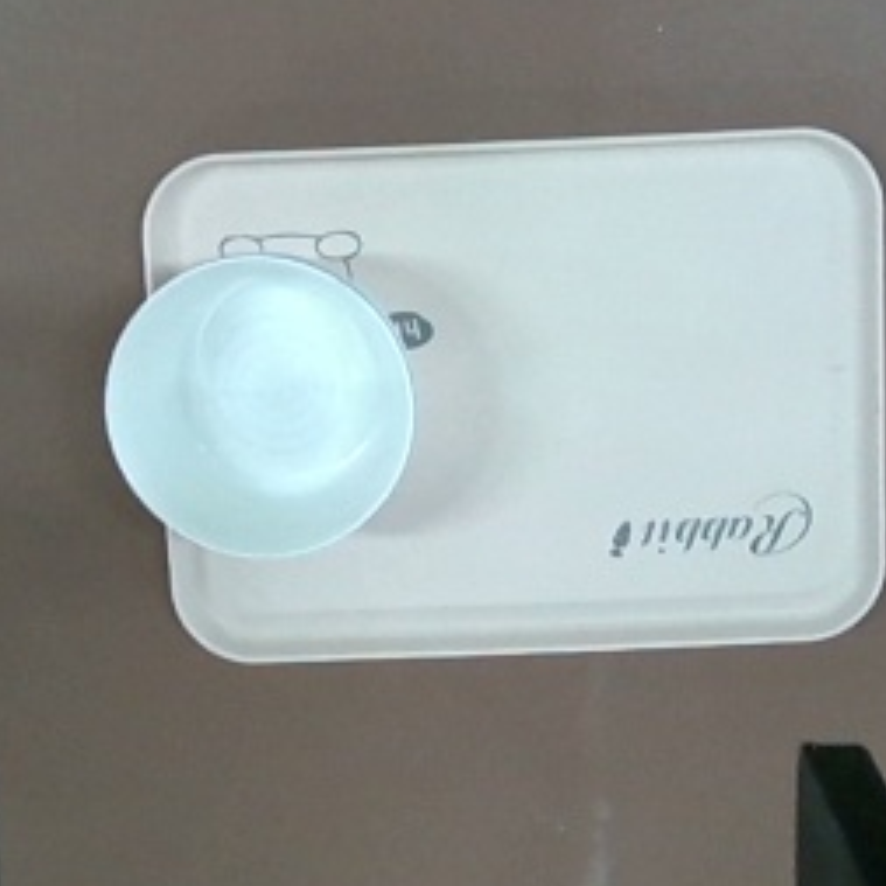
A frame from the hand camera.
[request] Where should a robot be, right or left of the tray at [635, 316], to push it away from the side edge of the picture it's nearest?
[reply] right
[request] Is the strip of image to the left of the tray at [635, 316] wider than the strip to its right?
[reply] yes
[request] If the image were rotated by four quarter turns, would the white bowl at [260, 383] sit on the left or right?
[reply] left
